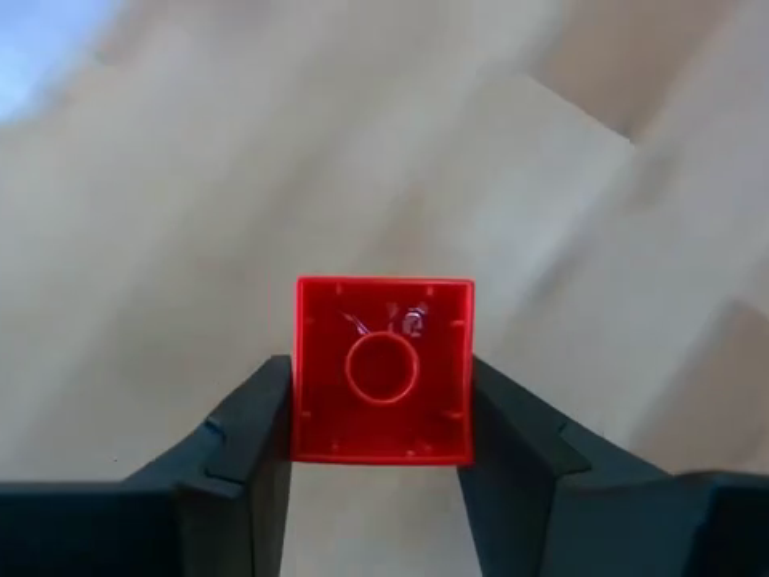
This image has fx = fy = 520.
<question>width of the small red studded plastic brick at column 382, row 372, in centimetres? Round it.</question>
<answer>3 cm.</answer>
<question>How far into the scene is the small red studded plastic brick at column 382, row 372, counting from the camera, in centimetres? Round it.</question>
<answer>9 cm.</answer>
